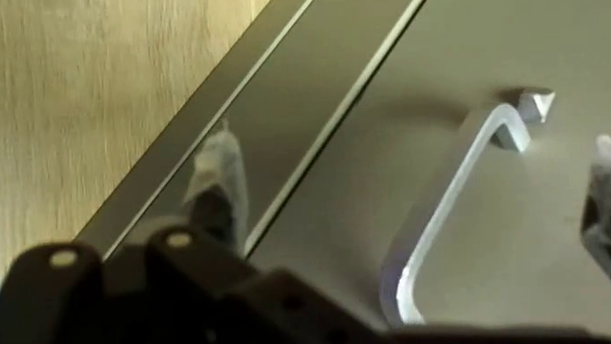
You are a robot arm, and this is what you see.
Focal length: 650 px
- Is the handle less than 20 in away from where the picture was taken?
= yep
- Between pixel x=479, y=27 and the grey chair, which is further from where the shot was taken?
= can't see any grey chair
